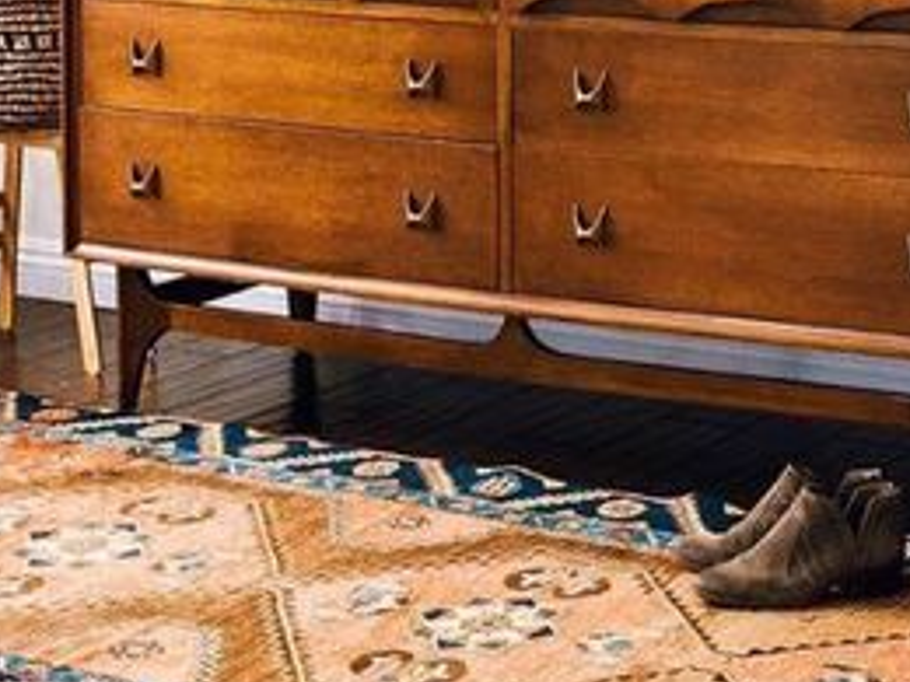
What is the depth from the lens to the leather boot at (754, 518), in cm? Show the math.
Opposite edges: (682, 563), (810, 480)
Actual size across the view ≈ 16.9 cm
Size in pixels = √((810 − 682)² + (563 − 480)²) = 153 px
Focal length ≈ 2780 px
Depth = focal length × actual size ÷ size in pixels = 2780 × 16.9 ÷ 153 = 307.1 cm
